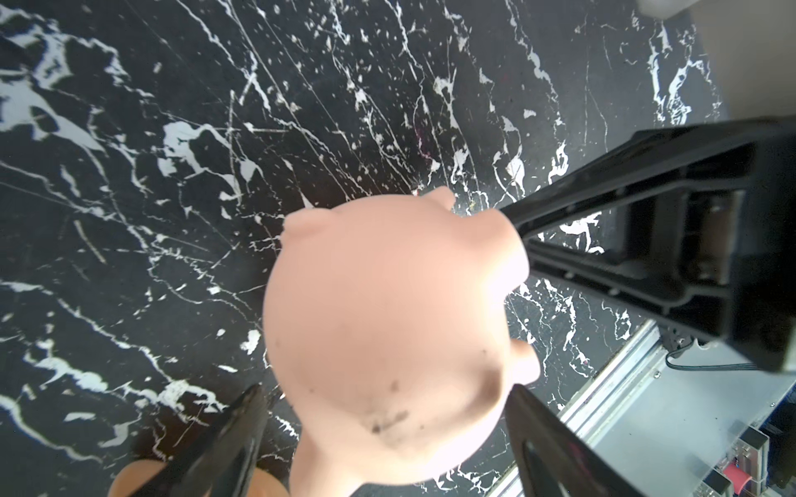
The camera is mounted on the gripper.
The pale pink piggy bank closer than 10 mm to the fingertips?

no

